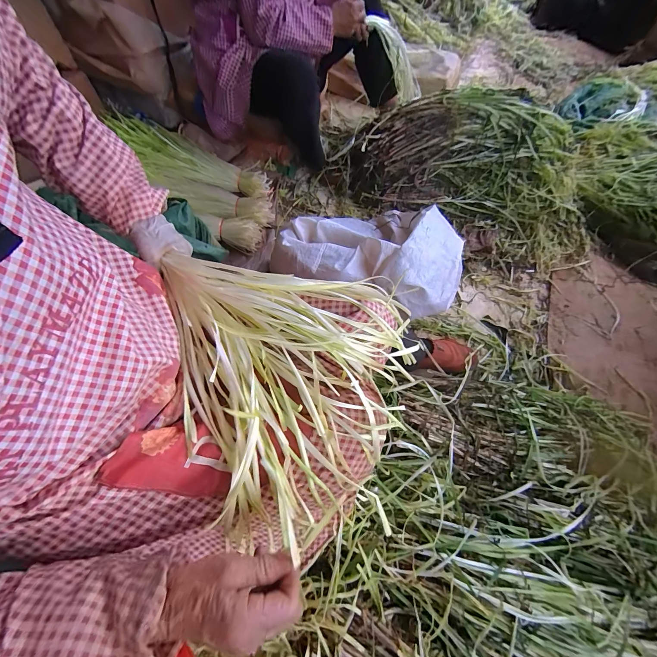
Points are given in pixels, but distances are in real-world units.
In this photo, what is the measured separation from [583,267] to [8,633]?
4.616ft

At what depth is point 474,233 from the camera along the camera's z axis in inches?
38.49

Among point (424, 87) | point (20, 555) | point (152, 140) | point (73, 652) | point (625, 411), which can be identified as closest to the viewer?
point (73, 652)

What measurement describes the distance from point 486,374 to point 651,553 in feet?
1.299

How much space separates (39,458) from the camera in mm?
228

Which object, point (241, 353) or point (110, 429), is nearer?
point (110, 429)

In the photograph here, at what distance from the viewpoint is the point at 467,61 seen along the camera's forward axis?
5.339ft

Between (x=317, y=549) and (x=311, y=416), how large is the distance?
29.8 cm

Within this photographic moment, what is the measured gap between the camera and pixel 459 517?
524 mm

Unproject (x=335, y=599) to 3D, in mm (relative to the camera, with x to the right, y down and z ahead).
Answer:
(10, 414, 458)

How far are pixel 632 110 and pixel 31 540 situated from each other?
2.108 m

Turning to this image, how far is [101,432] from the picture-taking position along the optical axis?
11.15 inches

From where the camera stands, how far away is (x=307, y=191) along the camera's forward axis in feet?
3.467

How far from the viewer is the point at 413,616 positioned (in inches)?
18.46

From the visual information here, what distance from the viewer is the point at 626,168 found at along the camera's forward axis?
1.084 metres

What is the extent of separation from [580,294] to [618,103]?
0.975 m

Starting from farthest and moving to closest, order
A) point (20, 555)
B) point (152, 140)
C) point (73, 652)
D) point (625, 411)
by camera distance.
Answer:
1. point (152, 140)
2. point (625, 411)
3. point (20, 555)
4. point (73, 652)

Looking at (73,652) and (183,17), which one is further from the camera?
(183,17)

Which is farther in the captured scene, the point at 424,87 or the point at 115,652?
the point at 424,87

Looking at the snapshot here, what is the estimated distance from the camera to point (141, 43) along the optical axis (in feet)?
2.849

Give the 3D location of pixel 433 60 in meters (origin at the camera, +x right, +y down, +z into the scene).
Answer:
(0.450, -1.153, 1.287)

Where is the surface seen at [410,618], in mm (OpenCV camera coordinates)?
(128, 455, 468)

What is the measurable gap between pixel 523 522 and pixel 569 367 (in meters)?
0.469
